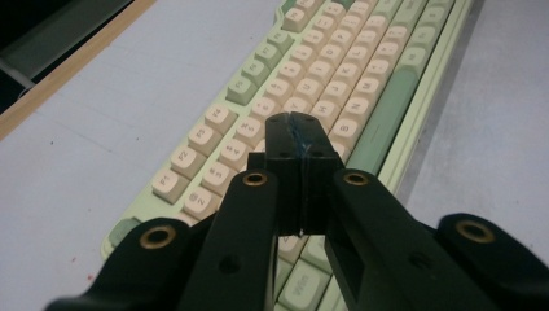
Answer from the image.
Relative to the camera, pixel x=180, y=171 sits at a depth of 17.9 cm.
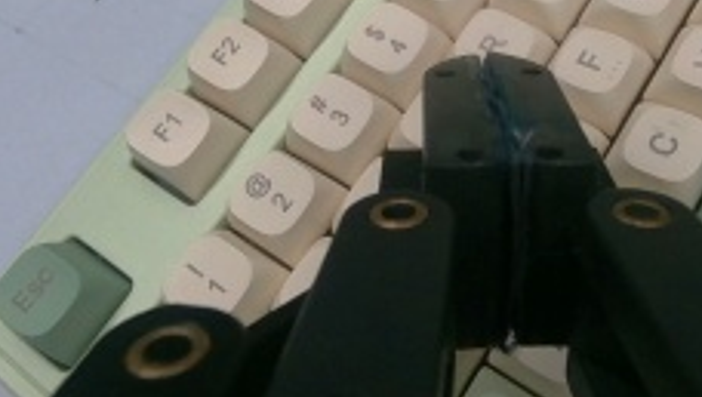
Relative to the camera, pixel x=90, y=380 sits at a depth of 6.3 cm.
